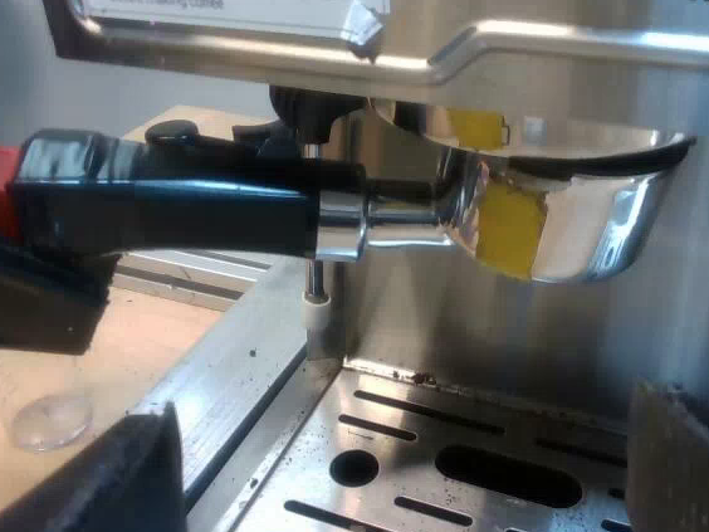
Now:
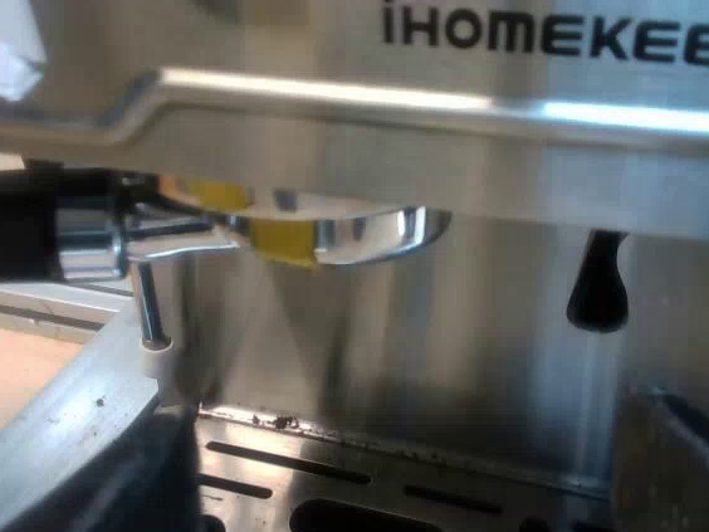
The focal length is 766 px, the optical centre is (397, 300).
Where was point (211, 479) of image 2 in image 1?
[362, 422]
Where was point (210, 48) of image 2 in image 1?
[533, 4]
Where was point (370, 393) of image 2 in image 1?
[506, 353]
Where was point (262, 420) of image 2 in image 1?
[401, 375]
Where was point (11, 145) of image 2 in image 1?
[342, 82]
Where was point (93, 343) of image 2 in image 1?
[238, 306]
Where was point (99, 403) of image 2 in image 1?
[252, 353]
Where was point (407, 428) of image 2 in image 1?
[538, 388]
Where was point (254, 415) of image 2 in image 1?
[394, 370]
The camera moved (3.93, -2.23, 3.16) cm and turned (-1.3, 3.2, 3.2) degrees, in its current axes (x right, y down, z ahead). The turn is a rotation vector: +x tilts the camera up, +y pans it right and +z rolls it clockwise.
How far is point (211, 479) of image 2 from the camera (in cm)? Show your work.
Match in image 1: (362, 422)
Lens distortion: small
Without the rotation = (362, 422) rotated by (1.3, -3.2, -3.2) degrees = (326, 408)
Shift in x = 326 - 211 = 115 px
Pixels from centre = 326 - 397 = -71 px
Depth = (focal length * move right - pixels from centre * move ahead) / shift = (766 * 3.93 - (-71) * 3.16) / 115 = (3010.38 - (-224.36)) / 115 = 3234.74 / 115 = 28.1 cm
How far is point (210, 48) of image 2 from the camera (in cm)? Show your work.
Match in image 1: (533, 4)
Lens distortion: small
Without the rotation = (533, 4) rotated by (1.3, -3.2, -3.2) degrees = (473, -20)
Shift in x = 473 - 210 = 263 px
Pixels from centre = 473 - 397 = 76 px
Depth = (focal length * move right - pixels from centre * move ahead) / shift = (766 * 3.93 - 76 * 3.16) / 263 = (3010.38 - 240.16) / 263 = 2770.22 / 263 = 10.5 cm
